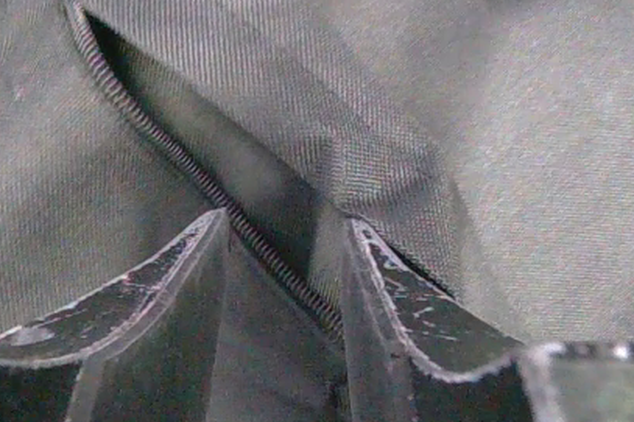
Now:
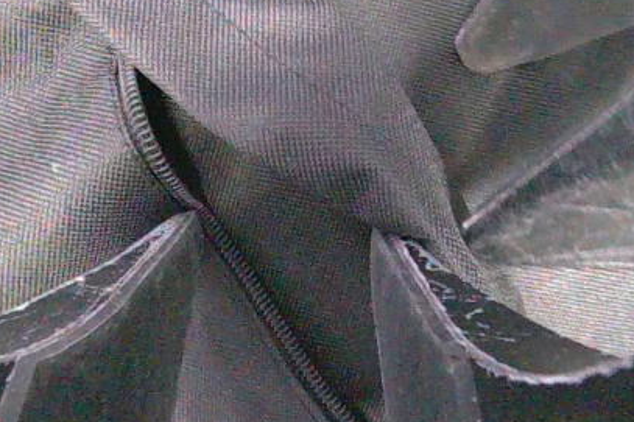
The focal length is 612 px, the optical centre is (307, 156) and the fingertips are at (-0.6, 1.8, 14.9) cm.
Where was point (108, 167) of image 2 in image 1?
[69, 100]
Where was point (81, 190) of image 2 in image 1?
[48, 124]
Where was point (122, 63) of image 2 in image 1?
[70, 5]
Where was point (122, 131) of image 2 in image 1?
[78, 67]
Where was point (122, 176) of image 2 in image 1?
[84, 108]
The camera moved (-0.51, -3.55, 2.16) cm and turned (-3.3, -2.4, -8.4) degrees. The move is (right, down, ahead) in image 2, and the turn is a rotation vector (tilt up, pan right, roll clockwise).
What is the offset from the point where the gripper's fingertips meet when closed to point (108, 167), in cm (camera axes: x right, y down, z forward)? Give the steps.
In image 1: (69, 100)
Lens distortion: small
Corrected for the turn = (69, 100) rotated by (3.3, 2.4, 8.4) degrees = (109, 33)
Disparity in y = 33 − 167 = -134 px
Pixels from centre = 33 − 156 = -123 px
Depth = (focal length × move down − pixels from centre × move ahead) ÷ disparity = (612 × (-3.55) − (-123) × 2.16) ÷ (-134) = (-2172.6 − (-265.68)) ÷ (-134) = -1906.92 ÷ (-134) = 14.2 cm
Right of the camera = (x − centre x) × depth ÷ focal length = (108 − 307) × 14.2 ÷ 612 = -4.6 cm
Down from the camera = (y − centre y) × depth ÷ focal length = (167 − 156) × 14.2 ÷ 612 = 0.3 cm
From the fingertips = (right, down, depth) − fingertips = (-4.6, 0.3, 14.2) − (-0.6, 1.8, 14.9) = (-4.0, -1.5, -0.7) cm
Would the fingertips close on that exact spot? maybe
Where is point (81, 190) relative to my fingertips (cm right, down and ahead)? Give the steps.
In image 1: (48, 124)
Lens distortion: small
Corrected for the turn = (48, 124) rotated by (3.3, 2.4, 8.4) degrees = (86, 54)
Disparity in y = 54 − 190 = -136 px
Pixels from centre = 54 − 156 = -102 px
Depth = (focal length × move down − pixels from centre × move ahead) ÷ disparity = (612 × (-3.55) − (-102) × 2.16) ÷ (-136) = (-2172.6 − (-220.32)) ÷ (-136) = -1952.28 ÷ (-136) = 14.4 cm
Right of the camera = (x − centre x) × depth ÷ focal length = (81 − 307) × 14.4 ÷ 612 = -5.3 cm
Down from the camera = (y − centre y) × depth ÷ focal length = (190 − 156) × 14.4 ÷ 612 = 0.8 cm
From the fingertips = (right, down, depth) − fingertips = (-5.3, 0.8, 14.4) − (-0.6, 1.8, 14.9) = (-4.7, -1.0, -0.5) cm
Would the fingertips close on that exact spot? maybe
